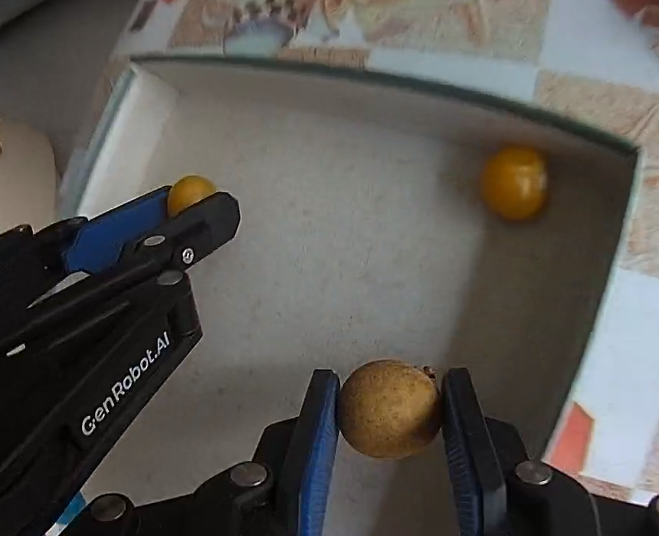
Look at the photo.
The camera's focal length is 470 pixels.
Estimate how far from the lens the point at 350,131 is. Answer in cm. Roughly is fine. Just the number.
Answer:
17
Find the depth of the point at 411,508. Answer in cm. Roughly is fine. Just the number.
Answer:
14
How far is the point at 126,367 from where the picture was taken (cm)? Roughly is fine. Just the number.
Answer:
9
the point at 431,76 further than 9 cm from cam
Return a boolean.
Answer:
True
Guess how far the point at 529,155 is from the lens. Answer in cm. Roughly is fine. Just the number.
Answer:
12
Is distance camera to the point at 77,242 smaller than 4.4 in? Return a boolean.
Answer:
False
